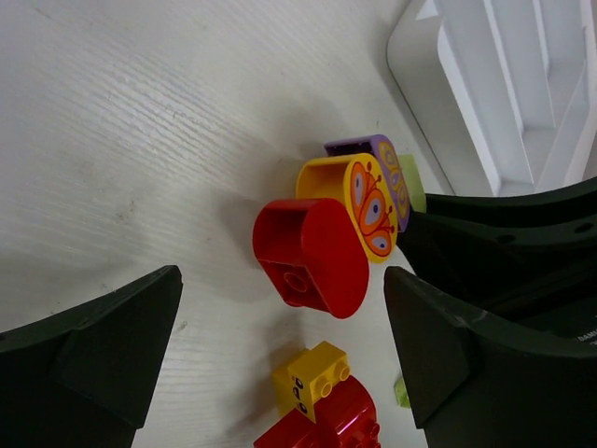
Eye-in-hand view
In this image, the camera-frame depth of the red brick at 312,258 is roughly 16 centimetres.
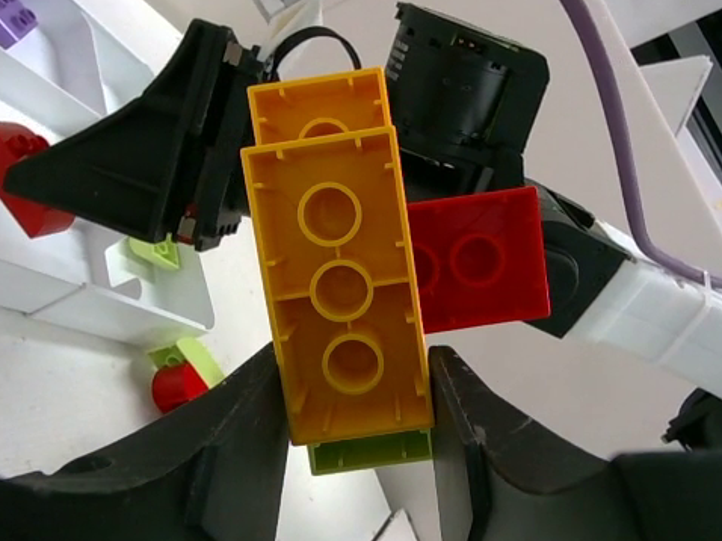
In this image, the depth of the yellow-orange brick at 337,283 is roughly 13 centimetres.
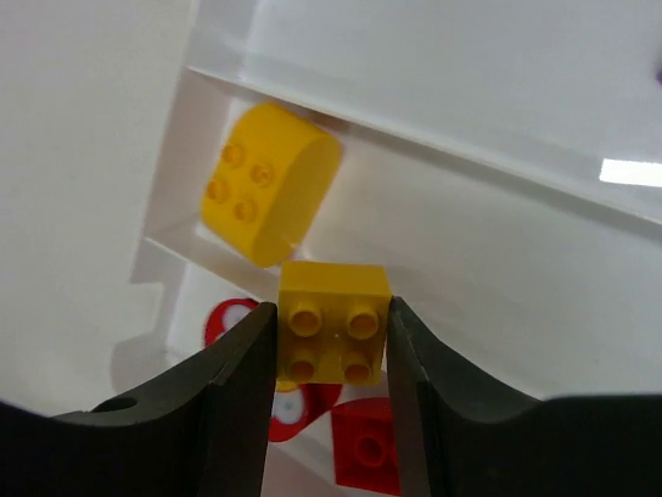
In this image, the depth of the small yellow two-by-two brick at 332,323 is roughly 14 centimetres.
